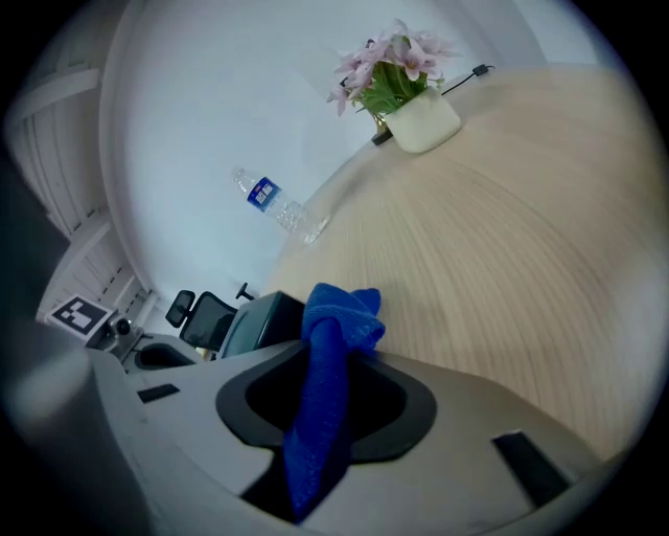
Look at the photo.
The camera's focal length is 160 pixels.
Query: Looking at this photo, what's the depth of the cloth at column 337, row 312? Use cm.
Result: about 9.7 centimetres
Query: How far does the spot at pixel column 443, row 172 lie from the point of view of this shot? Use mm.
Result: about 143 millimetres
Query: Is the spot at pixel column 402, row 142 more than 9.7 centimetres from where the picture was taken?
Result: yes
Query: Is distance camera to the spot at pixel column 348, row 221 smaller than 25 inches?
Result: yes
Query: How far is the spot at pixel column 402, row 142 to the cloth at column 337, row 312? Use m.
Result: about 0.295 metres
